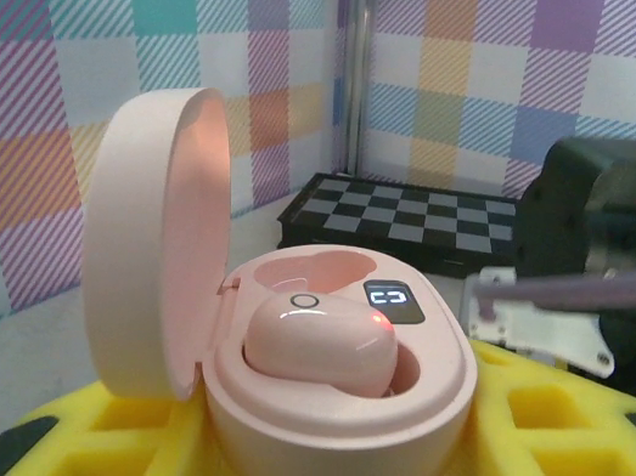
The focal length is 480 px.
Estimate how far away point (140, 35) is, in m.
0.535
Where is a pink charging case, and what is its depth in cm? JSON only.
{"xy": [156, 175], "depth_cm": 4.8}
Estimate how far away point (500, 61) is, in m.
0.745
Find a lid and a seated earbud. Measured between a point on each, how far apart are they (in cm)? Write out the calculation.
Lid: pixel (159, 199), depth ≈ 4.6 cm
Seated earbud: pixel (308, 336), depth ≈ 6.1 cm
Offset in the image plane ≈ 2.3 cm
Depth offset = 6.1 - 4.6 = 1.5 cm
Straight-line distance = sqrt(offset in the image plane^2 + depth offset^2) = sqrt(2.3^2 + 1.5^2) = 2.7 cm
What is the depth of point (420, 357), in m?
0.064
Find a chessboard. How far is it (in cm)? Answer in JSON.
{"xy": [454, 233], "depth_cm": 58.3}
